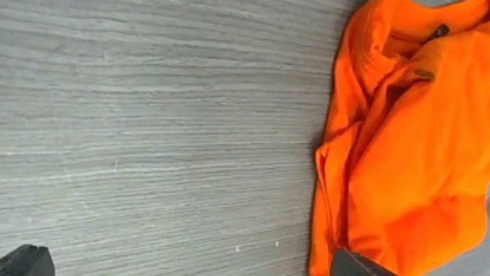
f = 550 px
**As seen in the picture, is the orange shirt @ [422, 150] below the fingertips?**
No

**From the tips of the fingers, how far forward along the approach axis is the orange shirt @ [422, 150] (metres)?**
0.152 metres

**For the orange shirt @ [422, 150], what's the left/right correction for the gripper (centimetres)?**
Right by 14.3 centimetres

